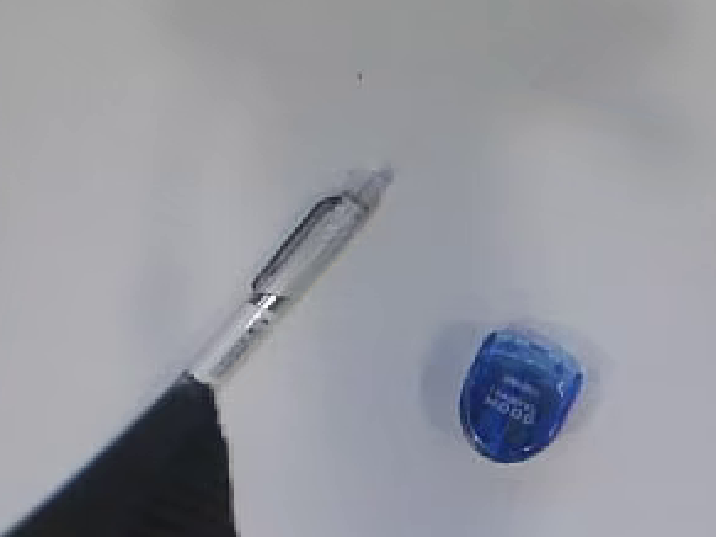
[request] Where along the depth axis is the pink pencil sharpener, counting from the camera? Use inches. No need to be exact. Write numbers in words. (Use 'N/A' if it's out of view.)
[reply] N/A
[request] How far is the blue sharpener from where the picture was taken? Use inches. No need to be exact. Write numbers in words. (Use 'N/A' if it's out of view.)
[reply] sixteen inches
